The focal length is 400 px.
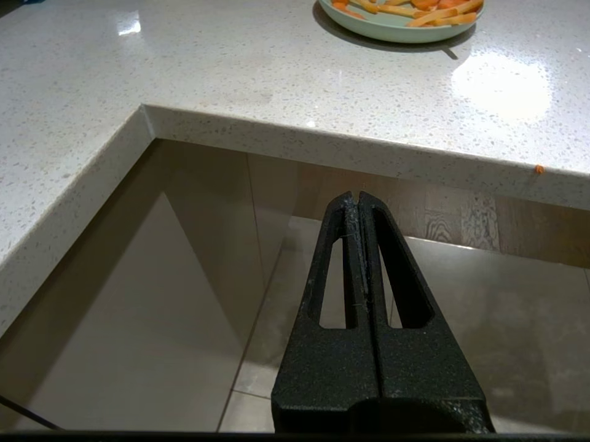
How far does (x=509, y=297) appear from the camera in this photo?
1.170 m

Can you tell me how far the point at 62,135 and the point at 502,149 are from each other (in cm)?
34.1

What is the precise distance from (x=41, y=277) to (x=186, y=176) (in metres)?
0.230

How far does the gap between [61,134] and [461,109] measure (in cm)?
32.6

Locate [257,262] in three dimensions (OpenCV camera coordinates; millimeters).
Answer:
(-82, 96, 921)

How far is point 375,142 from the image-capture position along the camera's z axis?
0.313 meters

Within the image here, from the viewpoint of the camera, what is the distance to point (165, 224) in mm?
449

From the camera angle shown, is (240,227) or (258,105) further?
(240,227)

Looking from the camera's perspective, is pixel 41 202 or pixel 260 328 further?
pixel 260 328

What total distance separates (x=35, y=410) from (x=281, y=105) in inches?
12.06

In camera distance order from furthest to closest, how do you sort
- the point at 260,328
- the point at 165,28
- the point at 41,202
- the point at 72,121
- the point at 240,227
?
1. the point at 260,328
2. the point at 240,227
3. the point at 165,28
4. the point at 72,121
5. the point at 41,202

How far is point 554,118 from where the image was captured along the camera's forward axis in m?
0.334

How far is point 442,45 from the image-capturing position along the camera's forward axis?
42.5 cm

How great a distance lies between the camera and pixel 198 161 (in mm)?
499

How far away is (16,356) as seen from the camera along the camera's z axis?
0.283 metres

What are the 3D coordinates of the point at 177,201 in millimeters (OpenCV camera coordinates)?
(-133, -22, 470)

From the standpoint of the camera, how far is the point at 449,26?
0.399m

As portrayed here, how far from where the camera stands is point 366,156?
1.059 ft

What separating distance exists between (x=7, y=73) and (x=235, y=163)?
306mm

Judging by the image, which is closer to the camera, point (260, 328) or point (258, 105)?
point (258, 105)

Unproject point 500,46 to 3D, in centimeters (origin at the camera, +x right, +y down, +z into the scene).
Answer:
(22.8, -19.4, 42.7)

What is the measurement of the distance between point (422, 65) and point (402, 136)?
125 millimetres

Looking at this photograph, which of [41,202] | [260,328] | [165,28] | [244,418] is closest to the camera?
[41,202]
